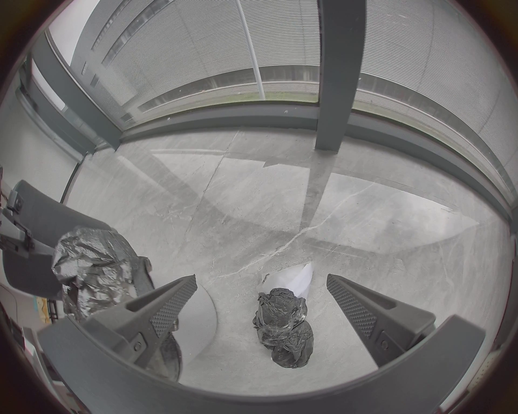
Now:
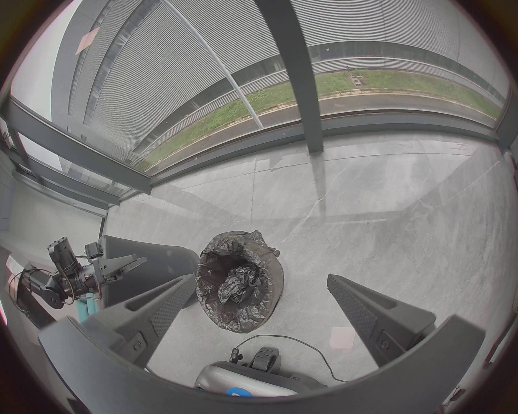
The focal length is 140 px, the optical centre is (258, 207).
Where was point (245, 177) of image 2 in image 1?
[210, 156]
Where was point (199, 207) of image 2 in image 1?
[145, 180]
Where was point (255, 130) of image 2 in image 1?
[251, 100]
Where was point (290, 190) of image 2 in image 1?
[265, 195]
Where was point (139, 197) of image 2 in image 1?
[107, 151]
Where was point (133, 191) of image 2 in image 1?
[104, 144]
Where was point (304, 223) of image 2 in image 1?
[270, 259]
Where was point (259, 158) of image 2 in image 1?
[240, 135]
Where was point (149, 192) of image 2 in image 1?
[116, 148]
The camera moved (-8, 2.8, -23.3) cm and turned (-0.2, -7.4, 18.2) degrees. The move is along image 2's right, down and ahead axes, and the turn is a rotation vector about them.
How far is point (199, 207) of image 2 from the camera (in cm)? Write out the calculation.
Same point in image 1: (145, 180)
Lens distortion: too large to triangulate
Estimated depth ≈ 76.5 cm
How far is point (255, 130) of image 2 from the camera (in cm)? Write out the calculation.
Same point in image 1: (251, 100)
Lens distortion: too large to triangulate
Estimated depth ≈ 66.0 cm
